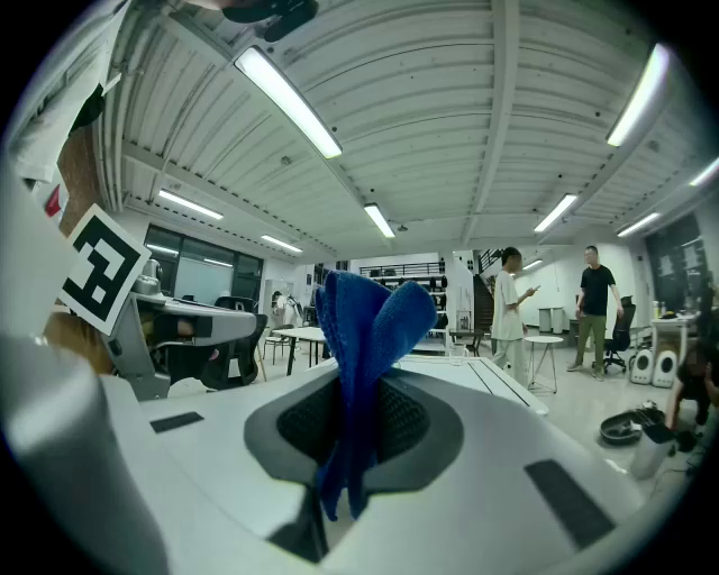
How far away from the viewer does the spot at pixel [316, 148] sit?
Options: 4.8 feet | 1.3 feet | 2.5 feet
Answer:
4.8 feet
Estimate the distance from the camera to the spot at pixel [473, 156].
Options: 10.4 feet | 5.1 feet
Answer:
5.1 feet
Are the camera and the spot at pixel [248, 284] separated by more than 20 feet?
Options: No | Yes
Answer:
No
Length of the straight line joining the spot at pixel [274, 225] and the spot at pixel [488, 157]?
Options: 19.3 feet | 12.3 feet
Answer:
12.3 feet
